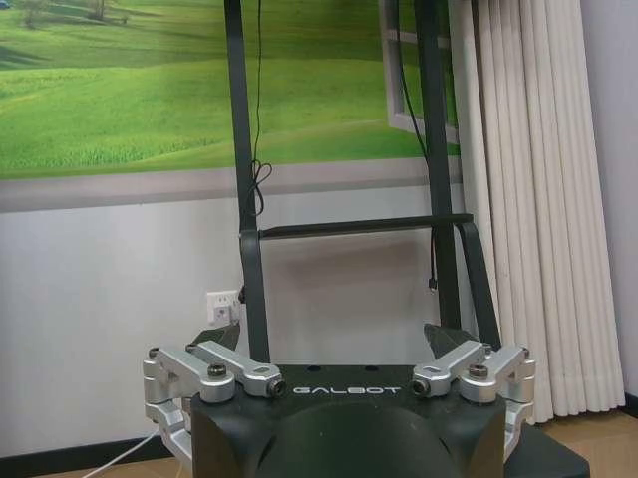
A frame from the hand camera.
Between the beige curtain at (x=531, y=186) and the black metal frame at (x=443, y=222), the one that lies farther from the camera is the beige curtain.
